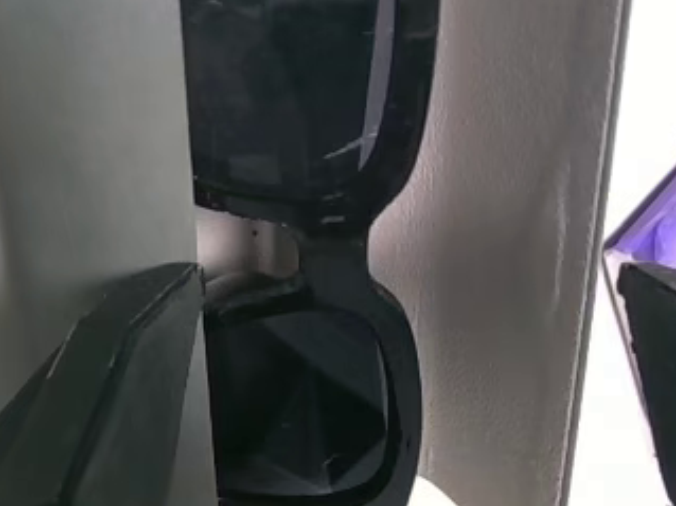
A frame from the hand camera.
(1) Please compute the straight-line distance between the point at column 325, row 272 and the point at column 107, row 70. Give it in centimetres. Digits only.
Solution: 5
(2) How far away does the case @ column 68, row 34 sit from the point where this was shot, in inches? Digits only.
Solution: 4
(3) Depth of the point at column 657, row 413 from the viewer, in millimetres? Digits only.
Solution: 113
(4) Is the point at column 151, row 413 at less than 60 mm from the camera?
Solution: no
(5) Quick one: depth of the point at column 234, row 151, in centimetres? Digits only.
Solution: 13
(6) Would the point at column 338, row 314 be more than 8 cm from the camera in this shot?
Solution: yes
